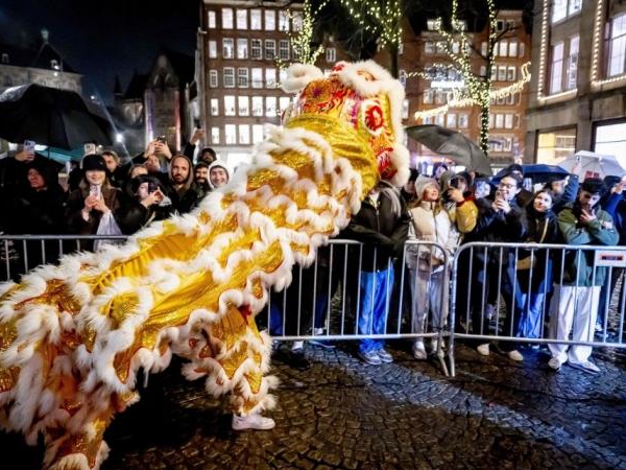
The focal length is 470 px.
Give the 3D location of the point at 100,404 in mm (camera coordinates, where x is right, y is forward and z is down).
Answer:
(-1119, 2504, 894)

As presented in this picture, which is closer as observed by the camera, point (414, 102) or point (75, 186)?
point (75, 186)

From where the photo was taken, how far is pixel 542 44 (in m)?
21.0

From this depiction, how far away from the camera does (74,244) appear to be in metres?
4.69

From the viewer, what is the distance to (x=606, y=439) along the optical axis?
137 inches

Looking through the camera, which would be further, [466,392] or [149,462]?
[466,392]

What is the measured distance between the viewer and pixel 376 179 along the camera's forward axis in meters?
3.18

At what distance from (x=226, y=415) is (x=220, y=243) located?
176 cm

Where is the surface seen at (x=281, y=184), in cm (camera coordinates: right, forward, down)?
(-20, 290, -31)

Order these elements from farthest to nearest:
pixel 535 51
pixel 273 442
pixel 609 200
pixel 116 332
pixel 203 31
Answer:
pixel 203 31 → pixel 535 51 → pixel 609 200 → pixel 273 442 → pixel 116 332

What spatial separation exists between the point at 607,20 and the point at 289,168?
774 inches

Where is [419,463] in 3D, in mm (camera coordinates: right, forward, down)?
(732, 3171, 1558)

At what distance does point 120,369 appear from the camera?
2408 mm

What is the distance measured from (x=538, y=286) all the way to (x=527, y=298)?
17cm

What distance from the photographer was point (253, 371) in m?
3.25

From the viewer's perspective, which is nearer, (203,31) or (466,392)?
(466,392)

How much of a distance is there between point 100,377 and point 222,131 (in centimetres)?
4929

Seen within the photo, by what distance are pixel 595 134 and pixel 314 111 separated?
18237 millimetres

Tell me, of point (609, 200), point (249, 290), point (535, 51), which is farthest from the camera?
point (535, 51)

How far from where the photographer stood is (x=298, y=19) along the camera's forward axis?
45.7 meters

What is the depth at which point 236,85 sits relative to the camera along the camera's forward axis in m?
48.8

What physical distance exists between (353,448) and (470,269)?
2357mm

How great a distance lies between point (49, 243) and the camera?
16.1 ft
